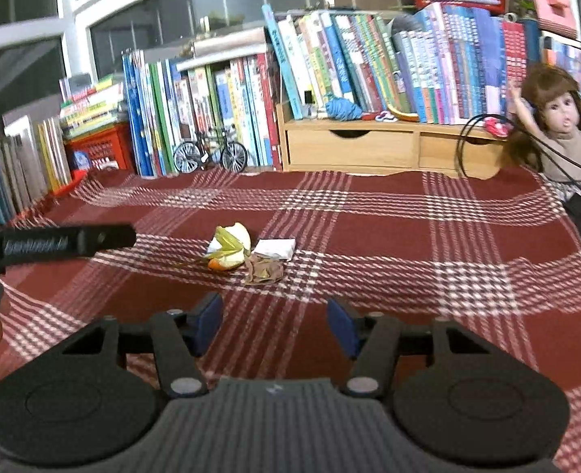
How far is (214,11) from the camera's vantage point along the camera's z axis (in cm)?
67.3

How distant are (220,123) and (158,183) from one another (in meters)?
0.18

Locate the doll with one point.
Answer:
(555, 129)

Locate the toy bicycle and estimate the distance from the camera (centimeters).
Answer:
[210, 155], 60.8 centimeters

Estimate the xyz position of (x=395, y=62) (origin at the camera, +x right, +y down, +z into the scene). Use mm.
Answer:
(201, -322, 475)

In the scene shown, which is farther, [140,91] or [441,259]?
[140,91]

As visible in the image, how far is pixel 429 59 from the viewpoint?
1.357ft

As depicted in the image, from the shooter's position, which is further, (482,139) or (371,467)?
(482,139)

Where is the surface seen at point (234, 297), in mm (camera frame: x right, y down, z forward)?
(-52, 57, 275)

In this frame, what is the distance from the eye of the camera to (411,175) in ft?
1.53

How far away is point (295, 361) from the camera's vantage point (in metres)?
0.21

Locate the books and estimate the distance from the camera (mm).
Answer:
(206,101), 570 mm

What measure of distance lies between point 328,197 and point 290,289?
0.651 ft

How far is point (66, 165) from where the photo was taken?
0.62 meters

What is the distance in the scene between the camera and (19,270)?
0.33 m

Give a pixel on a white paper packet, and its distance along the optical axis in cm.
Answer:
(276, 248), 32.0 cm

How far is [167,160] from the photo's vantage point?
0.65 m

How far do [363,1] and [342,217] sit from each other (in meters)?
0.62

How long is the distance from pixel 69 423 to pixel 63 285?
356 millimetres

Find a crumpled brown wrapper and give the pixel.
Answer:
(263, 270)

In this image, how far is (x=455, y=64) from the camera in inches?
16.44

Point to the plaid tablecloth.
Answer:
[401, 227]

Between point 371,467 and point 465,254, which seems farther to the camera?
point 465,254
